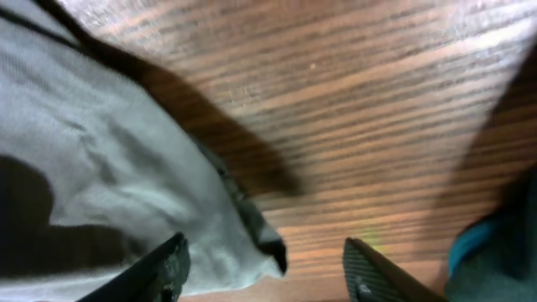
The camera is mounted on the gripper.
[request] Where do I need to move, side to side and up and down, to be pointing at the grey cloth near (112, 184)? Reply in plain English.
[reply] 5.2 cm to the left and 2.2 cm up in the end effector's frame.
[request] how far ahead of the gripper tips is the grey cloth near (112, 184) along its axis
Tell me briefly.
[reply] It's 0.7 cm.
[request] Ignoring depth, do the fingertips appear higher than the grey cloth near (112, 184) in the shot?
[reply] No.
